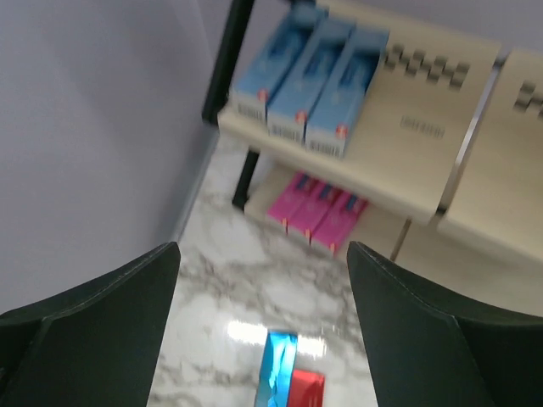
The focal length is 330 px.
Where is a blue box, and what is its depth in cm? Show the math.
Position in the image: (334, 118)
Opposite edges: (327, 82), (364, 97)
Apparent size = √((364 - 327)² + (97 - 82)²) = 40 px
True size ≈ 3.8 cm
Depth = focal length × true size / apparent size = 330 × 3.8 / 40 = 31.4 cm
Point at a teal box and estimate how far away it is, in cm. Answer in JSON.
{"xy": [291, 108], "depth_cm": 30.4}
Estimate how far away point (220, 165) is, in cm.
60.1
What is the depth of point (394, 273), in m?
0.101
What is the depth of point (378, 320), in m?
0.103
